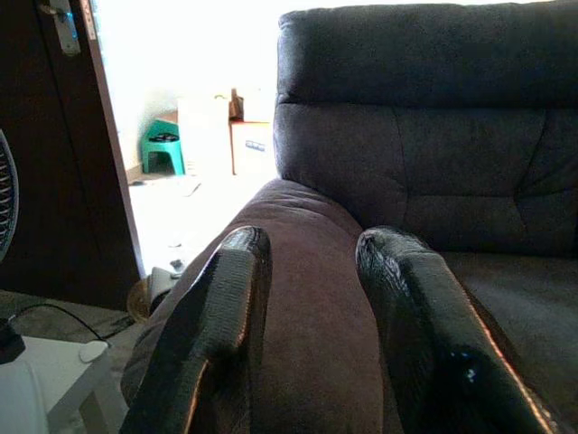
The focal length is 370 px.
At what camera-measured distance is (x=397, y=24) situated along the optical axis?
754 mm

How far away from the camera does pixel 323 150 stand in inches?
30.90

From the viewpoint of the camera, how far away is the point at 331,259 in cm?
53.6

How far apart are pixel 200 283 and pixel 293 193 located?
2.292ft

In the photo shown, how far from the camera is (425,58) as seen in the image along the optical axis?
749 mm

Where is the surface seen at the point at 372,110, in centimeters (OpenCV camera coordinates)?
(17.0, -22.4, 79.0)

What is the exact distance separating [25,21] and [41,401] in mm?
926

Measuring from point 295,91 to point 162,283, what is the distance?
628mm

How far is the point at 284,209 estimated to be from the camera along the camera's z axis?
0.67 m

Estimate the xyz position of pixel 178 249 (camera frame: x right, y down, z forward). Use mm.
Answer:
(-380, 115, 1195)

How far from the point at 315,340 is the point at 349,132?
1.674 ft

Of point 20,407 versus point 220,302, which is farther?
point 20,407

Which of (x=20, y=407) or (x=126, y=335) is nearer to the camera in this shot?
(x=20, y=407)

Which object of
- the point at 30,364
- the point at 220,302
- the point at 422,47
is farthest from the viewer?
the point at 422,47

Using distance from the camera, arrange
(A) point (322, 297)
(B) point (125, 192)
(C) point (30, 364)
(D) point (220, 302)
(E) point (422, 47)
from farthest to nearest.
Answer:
(B) point (125, 192) → (E) point (422, 47) → (C) point (30, 364) → (A) point (322, 297) → (D) point (220, 302)

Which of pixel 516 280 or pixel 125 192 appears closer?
pixel 516 280

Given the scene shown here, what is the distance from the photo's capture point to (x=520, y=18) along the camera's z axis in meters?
0.74

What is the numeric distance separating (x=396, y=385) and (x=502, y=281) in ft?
2.29

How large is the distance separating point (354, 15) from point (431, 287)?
843mm

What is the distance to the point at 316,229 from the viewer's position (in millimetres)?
611

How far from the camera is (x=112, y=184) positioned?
106.0cm

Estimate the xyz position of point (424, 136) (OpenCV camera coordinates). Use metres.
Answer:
(0.275, -0.164, 0.765)

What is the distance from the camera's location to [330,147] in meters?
0.78
